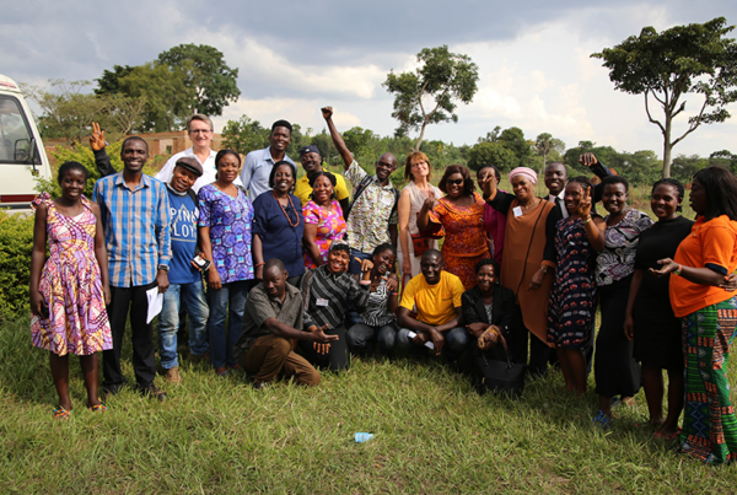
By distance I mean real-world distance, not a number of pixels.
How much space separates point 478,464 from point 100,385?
122 inches

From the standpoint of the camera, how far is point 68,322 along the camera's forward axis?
3.37m

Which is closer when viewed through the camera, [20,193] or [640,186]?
[20,193]

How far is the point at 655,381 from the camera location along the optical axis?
333 centimetres

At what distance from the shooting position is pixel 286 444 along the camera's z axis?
10.5 ft

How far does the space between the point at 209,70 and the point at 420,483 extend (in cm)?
5995

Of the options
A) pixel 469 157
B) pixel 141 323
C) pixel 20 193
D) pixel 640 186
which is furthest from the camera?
pixel 469 157

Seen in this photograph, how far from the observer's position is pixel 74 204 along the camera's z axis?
3.36 m

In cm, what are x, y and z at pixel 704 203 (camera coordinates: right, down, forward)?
(216, -28, 298)

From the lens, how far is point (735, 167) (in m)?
28.5

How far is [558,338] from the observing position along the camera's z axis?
3.82 m

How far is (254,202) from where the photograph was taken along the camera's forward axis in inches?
175

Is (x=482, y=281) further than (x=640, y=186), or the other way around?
(x=640, y=186)

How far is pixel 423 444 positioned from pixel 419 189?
2713mm

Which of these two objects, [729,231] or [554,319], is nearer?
[729,231]

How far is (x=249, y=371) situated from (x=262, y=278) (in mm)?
847

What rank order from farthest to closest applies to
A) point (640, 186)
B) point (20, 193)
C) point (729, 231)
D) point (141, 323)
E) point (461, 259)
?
point (640, 186) → point (20, 193) → point (461, 259) → point (141, 323) → point (729, 231)

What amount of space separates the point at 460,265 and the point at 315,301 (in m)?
1.52

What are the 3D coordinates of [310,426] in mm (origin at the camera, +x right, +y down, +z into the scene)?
(-427, 1312, 3389)

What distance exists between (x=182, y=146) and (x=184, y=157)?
127 feet

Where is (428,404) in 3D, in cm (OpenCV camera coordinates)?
(48, 128, 377)

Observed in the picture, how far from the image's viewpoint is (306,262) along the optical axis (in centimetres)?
486

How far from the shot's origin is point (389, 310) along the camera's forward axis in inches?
195
